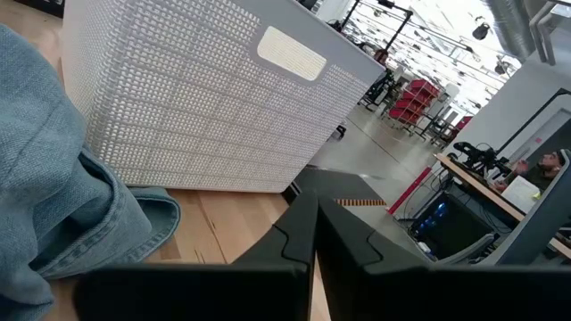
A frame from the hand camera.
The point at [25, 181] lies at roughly 13cm from the camera.
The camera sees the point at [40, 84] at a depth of 16cm.
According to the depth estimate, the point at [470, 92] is 479cm from the camera.
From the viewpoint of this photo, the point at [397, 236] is 263cm away.
